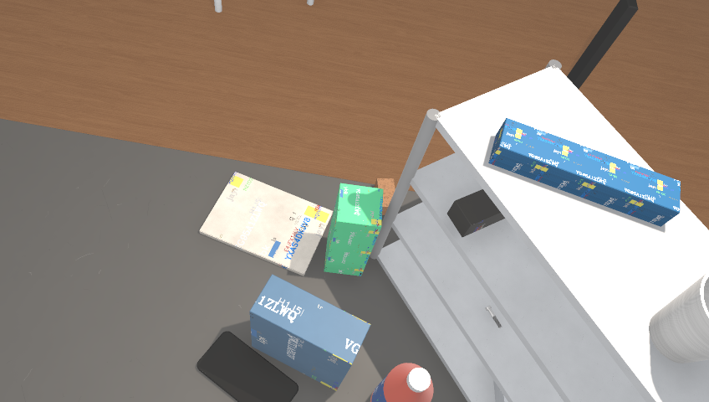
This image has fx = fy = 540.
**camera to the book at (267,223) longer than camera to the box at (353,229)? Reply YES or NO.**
YES.

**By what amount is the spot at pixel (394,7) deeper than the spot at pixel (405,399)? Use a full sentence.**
Seen from the camera, the spot at pixel (394,7) lies further off than the spot at pixel (405,399) by about 161.0 cm.

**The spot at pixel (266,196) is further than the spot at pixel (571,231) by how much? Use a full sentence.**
Subtracting the depth of the spot at pixel (571,231) from that of the spot at pixel (266,196) gives 43.0 cm.

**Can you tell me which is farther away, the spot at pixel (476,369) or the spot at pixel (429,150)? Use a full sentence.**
Between the spot at pixel (476,369) and the spot at pixel (429,150), the one lying at greater depth is the spot at pixel (429,150).

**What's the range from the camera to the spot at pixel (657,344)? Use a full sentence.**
The spot at pixel (657,344) sits 54.7 cm from the camera.

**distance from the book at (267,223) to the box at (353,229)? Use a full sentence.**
The distance separating the book at (267,223) and the box at (353,229) is roughly 23.6 cm.

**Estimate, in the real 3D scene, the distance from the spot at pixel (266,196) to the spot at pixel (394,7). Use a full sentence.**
The straight-line distance between the spot at pixel (266,196) and the spot at pixel (394,7) is 159.7 cm.

